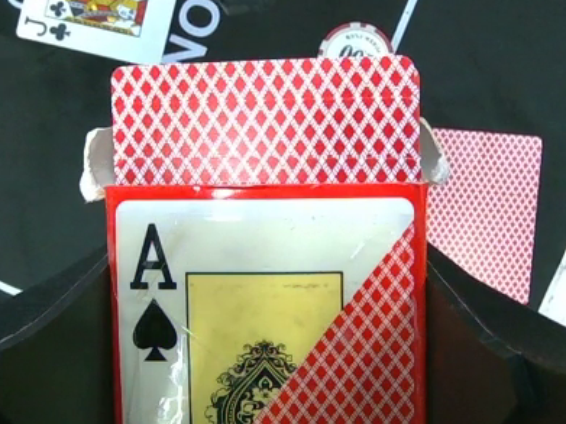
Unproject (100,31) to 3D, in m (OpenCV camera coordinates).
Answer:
(-0.102, -0.102, 0.314)

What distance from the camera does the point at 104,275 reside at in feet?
0.37

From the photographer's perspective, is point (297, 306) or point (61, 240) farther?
point (61, 240)

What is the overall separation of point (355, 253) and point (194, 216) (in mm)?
32

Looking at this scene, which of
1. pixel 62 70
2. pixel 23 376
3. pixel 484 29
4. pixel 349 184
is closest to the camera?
pixel 23 376

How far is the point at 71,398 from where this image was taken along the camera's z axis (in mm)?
97

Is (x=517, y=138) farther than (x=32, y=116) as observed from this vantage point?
No

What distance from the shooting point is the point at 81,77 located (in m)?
0.32

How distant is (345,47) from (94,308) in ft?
0.74

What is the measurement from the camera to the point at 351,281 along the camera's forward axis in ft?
0.37

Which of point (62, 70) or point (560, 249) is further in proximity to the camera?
point (62, 70)

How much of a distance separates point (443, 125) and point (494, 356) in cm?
23.5

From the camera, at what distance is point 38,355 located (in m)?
0.08

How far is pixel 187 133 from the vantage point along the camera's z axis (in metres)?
0.12

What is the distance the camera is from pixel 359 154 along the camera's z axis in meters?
0.11

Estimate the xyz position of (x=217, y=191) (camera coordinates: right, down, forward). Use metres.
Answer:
(-0.013, -0.004, 0.112)

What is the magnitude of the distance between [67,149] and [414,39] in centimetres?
20.1

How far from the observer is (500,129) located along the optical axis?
0.29 metres

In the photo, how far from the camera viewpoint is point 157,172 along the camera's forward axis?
116mm

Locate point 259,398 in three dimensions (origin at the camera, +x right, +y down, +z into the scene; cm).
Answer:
(-0.5, 3.7, 11.5)

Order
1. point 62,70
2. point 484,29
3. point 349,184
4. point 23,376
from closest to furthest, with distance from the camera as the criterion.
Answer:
point 23,376 → point 349,184 → point 484,29 → point 62,70

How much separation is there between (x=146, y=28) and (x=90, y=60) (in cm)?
3.7

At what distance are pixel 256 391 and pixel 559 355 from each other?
6.2cm
